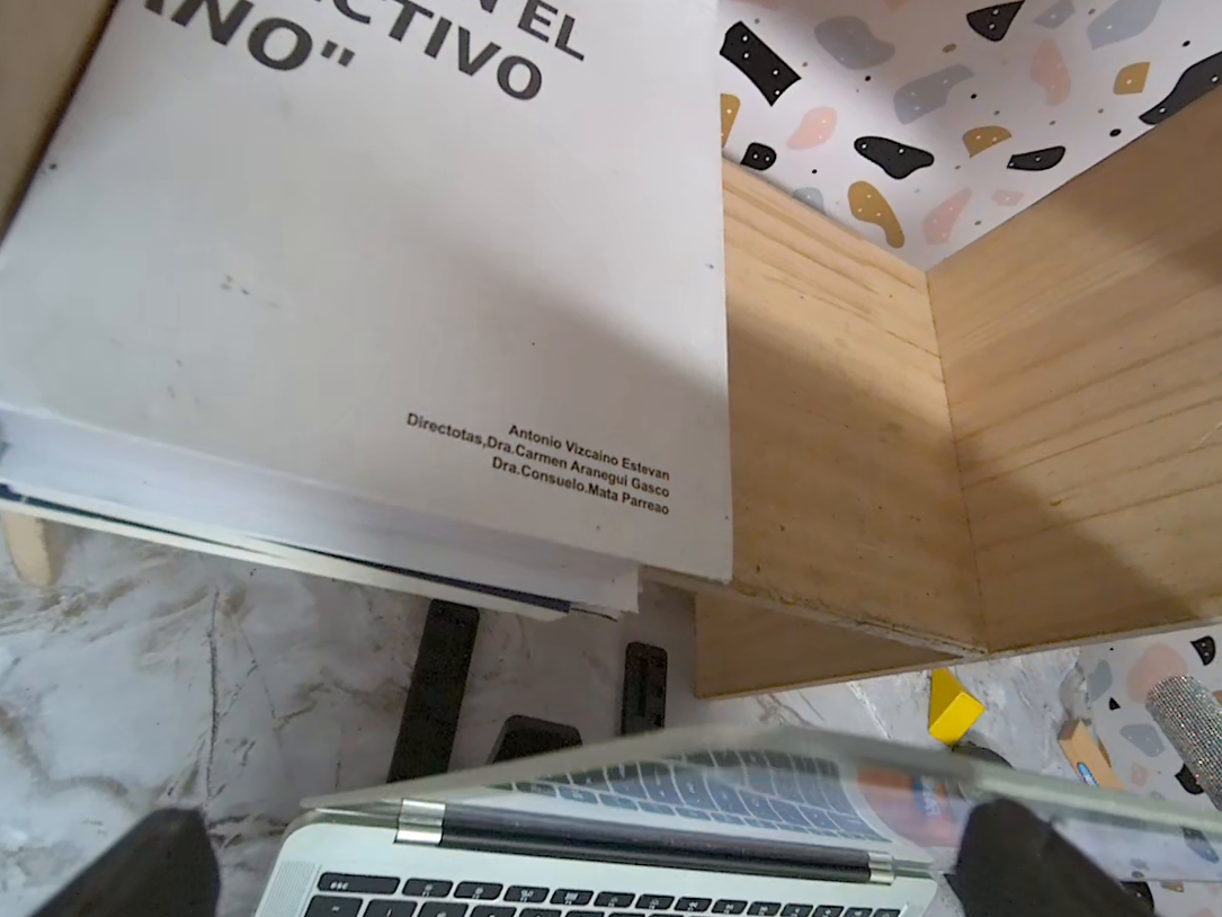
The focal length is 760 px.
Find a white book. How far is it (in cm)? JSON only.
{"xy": [340, 334], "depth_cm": 15.1}
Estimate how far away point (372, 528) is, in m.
0.166
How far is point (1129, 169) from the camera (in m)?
0.331
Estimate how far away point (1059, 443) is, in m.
0.331
